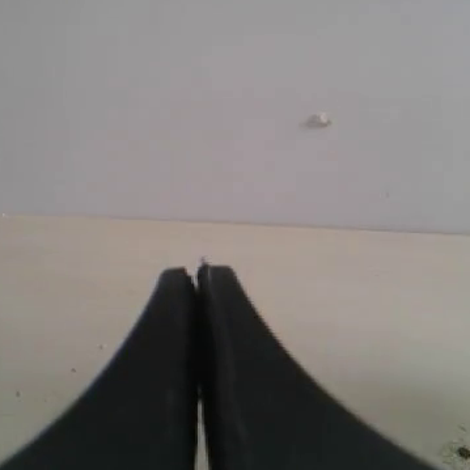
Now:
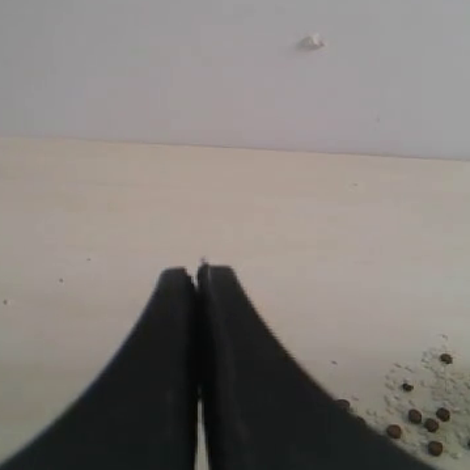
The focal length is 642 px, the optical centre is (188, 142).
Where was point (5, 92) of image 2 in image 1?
[20, 172]
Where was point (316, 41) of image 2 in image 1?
[323, 119]
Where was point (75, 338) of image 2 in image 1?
hidden
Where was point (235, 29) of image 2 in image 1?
[243, 109]
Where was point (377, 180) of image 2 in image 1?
[389, 256]
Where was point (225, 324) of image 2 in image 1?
on the gripper
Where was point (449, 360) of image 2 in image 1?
[468, 454]
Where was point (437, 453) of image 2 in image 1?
out of view
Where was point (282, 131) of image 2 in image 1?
[292, 207]
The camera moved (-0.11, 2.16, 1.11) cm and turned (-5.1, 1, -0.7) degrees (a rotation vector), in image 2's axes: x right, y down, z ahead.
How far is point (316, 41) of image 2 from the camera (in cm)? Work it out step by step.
Same point in image 1: (323, 119)
Lens distortion: small
Without the rotation = (323, 119) rotated by (5.1, -1, 0.7) degrees = (313, 63)
Parallax in y = 63 - 41 = 22 px
Pixels from centre = 63 - 142 = -79 px
Depth = (focal length * move down - pixels from centre * move ahead) / parallax = (642 * 2.16 - (-79) * 1.11) / 22 = (1386.72 - (-87.69)) / 22 = 1474.41 / 22 = 67.0 cm
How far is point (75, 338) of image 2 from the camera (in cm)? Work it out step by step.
Same point in image 1: hidden, so can't triangulate
Depth by eye ≈ 42.5 cm
